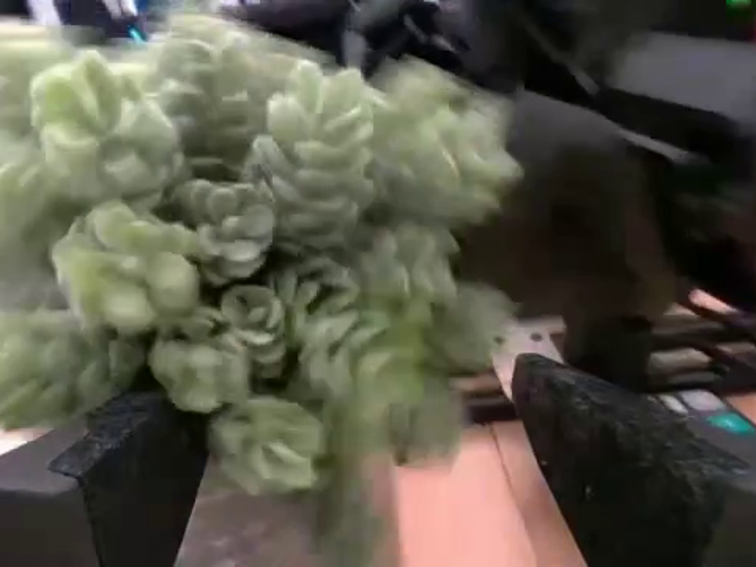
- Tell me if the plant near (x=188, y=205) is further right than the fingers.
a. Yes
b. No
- b.
